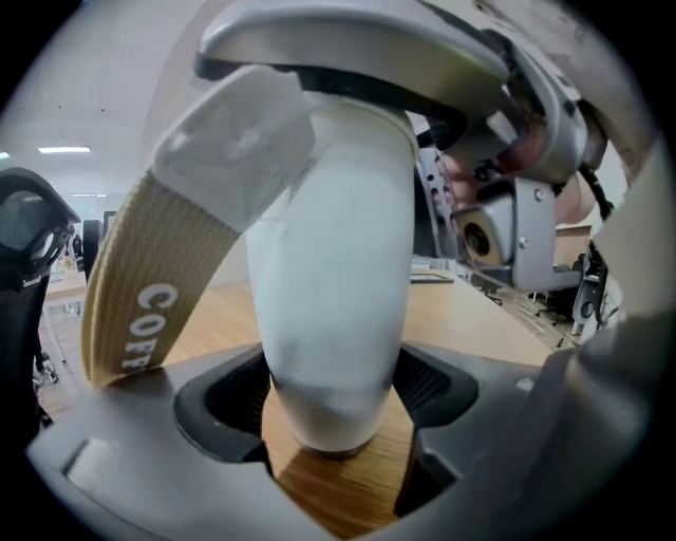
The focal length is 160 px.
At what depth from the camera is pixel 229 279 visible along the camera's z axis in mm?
540

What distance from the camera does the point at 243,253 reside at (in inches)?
23.27

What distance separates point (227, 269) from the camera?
20.96 inches
